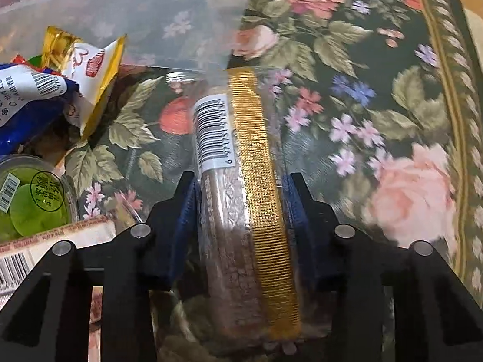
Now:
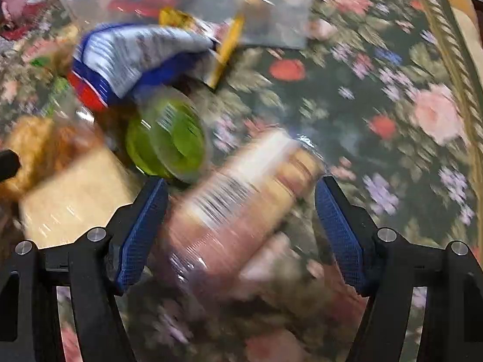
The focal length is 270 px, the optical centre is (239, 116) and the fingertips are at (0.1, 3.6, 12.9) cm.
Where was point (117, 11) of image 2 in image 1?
[26, 30]
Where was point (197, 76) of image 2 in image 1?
[73, 122]
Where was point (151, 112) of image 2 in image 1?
out of view
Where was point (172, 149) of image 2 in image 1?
[14, 231]
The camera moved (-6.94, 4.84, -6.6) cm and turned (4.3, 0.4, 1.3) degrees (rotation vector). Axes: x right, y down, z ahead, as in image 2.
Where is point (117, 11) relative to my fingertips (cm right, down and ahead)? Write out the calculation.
Same point in image 1: (26, 30)
Lens distortion: too large to triangulate
Estimated depth: about 22.8 cm
Right of the camera: about -11.9 cm
Down from the camera: about -10.2 cm
Offset = (right, down, depth) - fingertips = (-11.9, -10.2, 22.8) - (0.1, 3.6, 12.9) = (-12.0, -13.8, 9.9) cm
Is that point where the fingertips would close? no
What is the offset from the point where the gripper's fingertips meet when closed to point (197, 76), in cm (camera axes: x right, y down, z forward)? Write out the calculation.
Same point in image 1: (73, 122)
Lens distortion: too large to triangulate
Estimated depth: about 20.9 cm
Right of the camera = (x - centre x) * depth / focal length = (197 - 239) * 20.9 / 270 = -3.3 cm
Down from the camera = (y - centre y) * depth / focal length = (76 - 116) * 20.9 / 270 = -3.1 cm
Offset = (right, down, depth) - fingertips = (-3.3, -3.1, 20.9) - (0.1, 3.6, 12.9) = (-3.4, -6.7, 8.0) cm
Is that point where the fingertips would close? no
